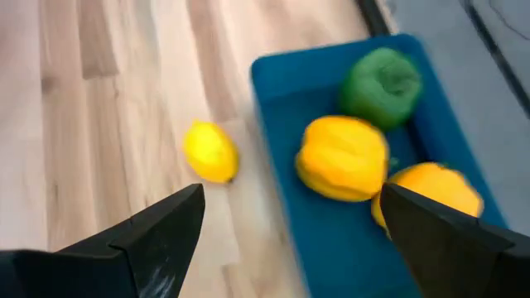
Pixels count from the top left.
The axial distance from the jaws to the yellow lemon near <210, 151> is 0.14 m.
To be in line with the yellow lemon near <210, 151>, the fingertips should slide 0.07 m to the left.
